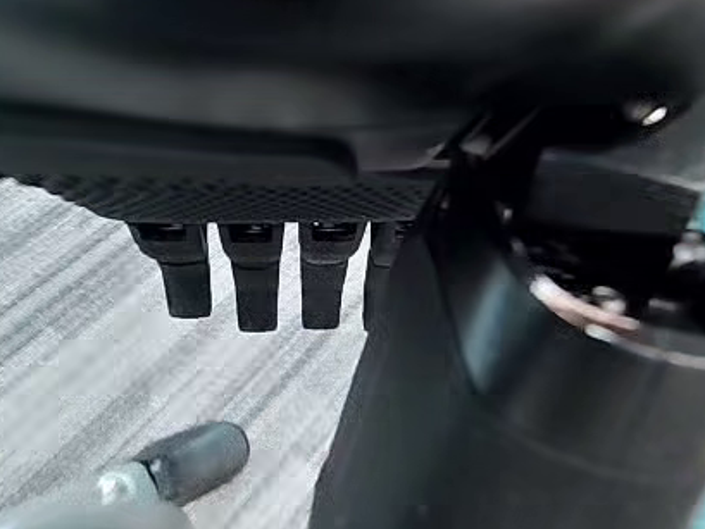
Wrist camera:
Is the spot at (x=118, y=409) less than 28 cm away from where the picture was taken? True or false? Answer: false
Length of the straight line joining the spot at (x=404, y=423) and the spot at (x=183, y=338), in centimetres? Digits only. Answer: 53.9
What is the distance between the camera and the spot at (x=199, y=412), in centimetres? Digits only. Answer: 55.3
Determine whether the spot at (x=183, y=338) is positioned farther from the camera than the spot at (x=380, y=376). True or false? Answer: true
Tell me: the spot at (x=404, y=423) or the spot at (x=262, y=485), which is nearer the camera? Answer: spot at (x=404, y=423)
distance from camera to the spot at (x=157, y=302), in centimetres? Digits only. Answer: 56.3
